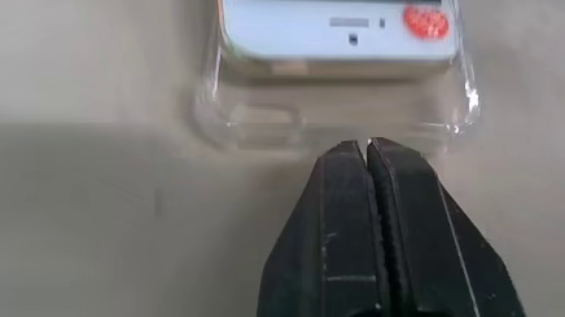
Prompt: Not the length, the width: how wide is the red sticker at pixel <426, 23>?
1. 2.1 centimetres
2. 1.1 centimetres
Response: 2

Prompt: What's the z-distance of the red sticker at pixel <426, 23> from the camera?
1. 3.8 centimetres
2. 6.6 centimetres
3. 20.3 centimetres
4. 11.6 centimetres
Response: 4

